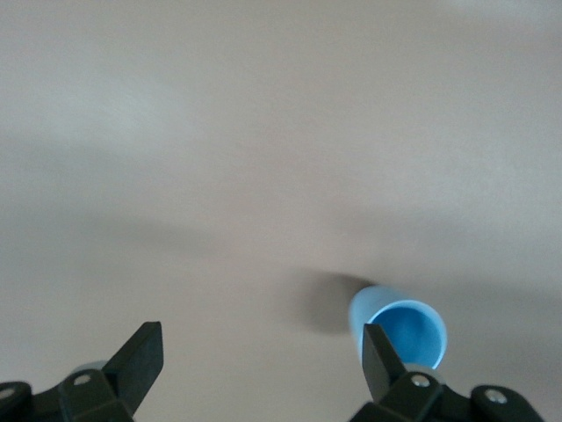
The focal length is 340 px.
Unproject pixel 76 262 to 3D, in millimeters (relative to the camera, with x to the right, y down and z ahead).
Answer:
(-246, 57, 402)

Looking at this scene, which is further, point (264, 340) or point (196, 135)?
point (264, 340)

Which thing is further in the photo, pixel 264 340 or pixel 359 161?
pixel 264 340

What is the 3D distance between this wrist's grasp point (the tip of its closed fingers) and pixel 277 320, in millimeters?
259

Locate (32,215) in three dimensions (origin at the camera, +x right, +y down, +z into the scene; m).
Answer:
(-0.293, 0.001, 0.394)

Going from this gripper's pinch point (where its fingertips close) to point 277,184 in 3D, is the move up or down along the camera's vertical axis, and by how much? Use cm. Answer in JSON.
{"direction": "up", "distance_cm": 9.7}

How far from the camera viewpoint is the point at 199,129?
38.3 cm

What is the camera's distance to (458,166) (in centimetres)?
39.1

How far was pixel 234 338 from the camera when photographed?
0.42 meters

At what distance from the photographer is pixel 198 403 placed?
42.9 centimetres

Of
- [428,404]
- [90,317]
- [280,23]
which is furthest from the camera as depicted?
[90,317]

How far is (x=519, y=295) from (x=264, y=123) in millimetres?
371

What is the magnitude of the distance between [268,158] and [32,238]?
293mm

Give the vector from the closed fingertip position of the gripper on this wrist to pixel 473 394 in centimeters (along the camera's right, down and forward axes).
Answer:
(6.5, -1.0, -6.7)

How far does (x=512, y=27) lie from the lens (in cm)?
37.1

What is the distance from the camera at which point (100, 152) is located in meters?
0.39

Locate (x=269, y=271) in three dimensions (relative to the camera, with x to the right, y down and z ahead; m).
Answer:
(-0.017, 0.067, 0.406)

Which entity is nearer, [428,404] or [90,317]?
[428,404]

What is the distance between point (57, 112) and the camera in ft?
1.24

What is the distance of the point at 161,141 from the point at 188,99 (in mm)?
56

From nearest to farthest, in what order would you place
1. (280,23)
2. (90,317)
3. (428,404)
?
(428,404)
(280,23)
(90,317)

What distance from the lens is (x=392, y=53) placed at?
0.37m

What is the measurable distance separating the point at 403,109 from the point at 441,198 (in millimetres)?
112

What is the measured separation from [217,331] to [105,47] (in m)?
0.35

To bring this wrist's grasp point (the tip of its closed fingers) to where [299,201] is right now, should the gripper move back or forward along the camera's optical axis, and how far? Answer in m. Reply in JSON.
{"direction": "forward", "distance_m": 0.231}

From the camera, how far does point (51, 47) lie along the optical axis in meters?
0.37

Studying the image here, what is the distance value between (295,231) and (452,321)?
0.737ft
